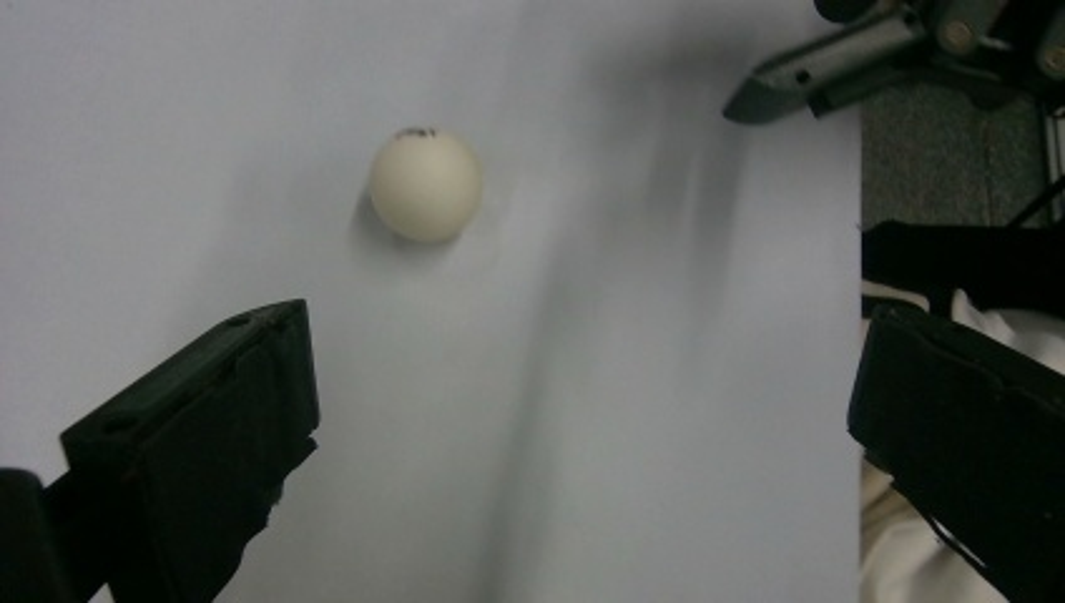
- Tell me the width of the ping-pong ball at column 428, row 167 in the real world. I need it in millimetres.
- I'd put it at 38 millimetres.
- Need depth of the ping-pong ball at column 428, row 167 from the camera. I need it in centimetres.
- The ping-pong ball at column 428, row 167 sits about 18.0 centimetres away.
